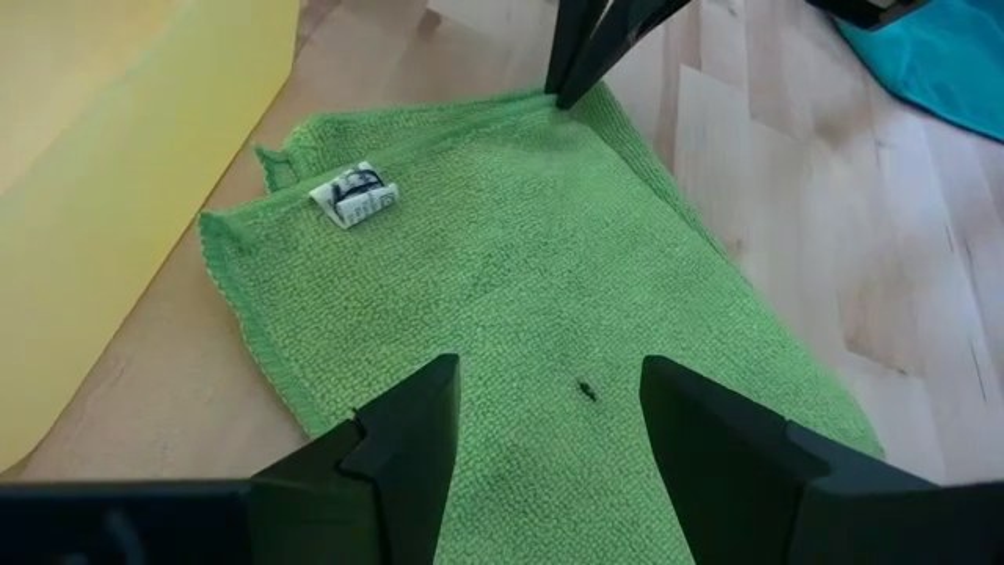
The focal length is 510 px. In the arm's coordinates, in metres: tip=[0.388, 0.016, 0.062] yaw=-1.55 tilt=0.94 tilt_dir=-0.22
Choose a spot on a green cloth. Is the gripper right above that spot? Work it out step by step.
Green cloth: at (542, 266)
Spot straight below the gripper: (494, 432)
Offset right in the image ≈ 0.014 m
Offset up in the image ≈ 0.057 m
Image right, in the arm's axes = (cos(yaw), sin(yaw)) = (cos(-1.55), sin(-1.55)) = (0.021, -1.000)
Image up, in the arm's axes = (-sin(yaw), cos(yaw)) = (1.000, 0.021)
Move = offset right × image right + offset up × image up = 0.014 × (0.021, -1.000) + 0.057 × (1.000, 0.021) = (0.057, -0.013) m
Goal = tip + move = (0.388, 0.016) + (0.057, -0.013) = (0.445, 0.003) m
Distance to move = √(0.057² + (-0.013)²) = 0.058 m
Lined up (within 0.02 m)? 0.058 ≥ 0.02, so no
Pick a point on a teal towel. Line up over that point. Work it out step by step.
Teal towel: at (932, 55)
Spot straight below the gripper: (494, 432)
Offset right in the image ≈ 0.315 m
Offset up in the image ≈ 0.289 m
Image right, in the arm's axes = (cos(yaw), sin(yaw)) = (cos(-1.55), sin(-1.55)) = (0.021, -1.000)
Image up, in the arm's axes = (-sin(yaw), cos(yaw)) = (1.000, 0.021)
Move = offset right × image right + offset up × image up = 0.315 × (0.021, -1.000) + 0.289 × (1.000, 0.021) = (0.296, -0.309) m
Goal = tip + move = (0.388, 0.016) + (0.296, -0.309) = (0.684, -0.293) m
Distance to move = √(0.296² + (-0.309)²) = 0.428 m
Lined up already (within 0.02 m)? 0.428 ≥ 0.02, so no
